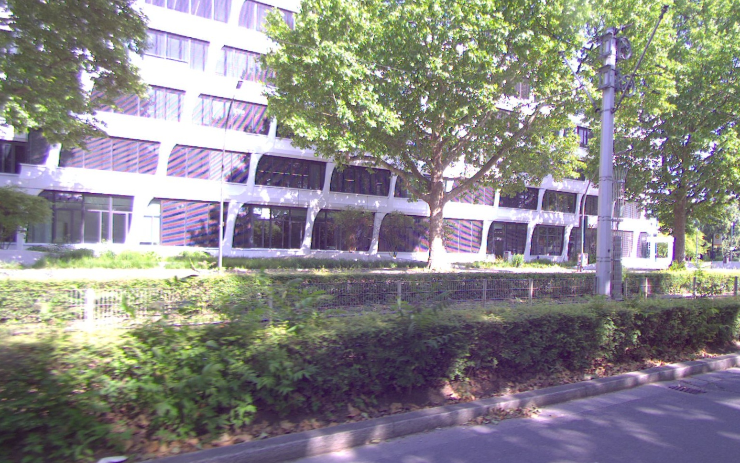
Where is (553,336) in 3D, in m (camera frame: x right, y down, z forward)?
(2.22, 1.22, 5.53)

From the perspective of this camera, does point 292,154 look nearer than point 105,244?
No

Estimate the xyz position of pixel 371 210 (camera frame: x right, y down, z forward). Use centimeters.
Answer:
(14, -163, 3928)

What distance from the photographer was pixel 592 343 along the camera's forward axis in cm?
612

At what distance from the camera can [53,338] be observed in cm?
736

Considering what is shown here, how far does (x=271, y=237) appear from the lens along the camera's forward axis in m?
42.2

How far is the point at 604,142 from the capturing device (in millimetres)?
11802

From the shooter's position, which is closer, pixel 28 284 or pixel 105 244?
pixel 28 284

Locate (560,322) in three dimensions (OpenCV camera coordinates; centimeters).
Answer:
(236, 108, 566)

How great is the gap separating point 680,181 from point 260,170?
33887 mm

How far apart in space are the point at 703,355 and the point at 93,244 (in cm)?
3005

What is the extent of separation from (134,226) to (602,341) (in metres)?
30.8

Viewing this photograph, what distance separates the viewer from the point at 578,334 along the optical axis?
5.77 metres

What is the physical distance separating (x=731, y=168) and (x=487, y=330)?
1385 inches

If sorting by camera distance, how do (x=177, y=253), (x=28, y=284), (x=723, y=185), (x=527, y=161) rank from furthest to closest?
(x=723, y=185)
(x=527, y=161)
(x=177, y=253)
(x=28, y=284)

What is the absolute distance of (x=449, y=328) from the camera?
4.89m

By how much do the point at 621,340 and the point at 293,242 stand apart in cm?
3895

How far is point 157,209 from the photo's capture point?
105 feet

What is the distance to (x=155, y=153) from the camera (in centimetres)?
3185

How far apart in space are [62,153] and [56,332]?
86.1 ft

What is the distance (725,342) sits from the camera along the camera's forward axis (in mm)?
7574

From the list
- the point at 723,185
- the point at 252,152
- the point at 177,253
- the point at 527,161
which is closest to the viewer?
the point at 177,253
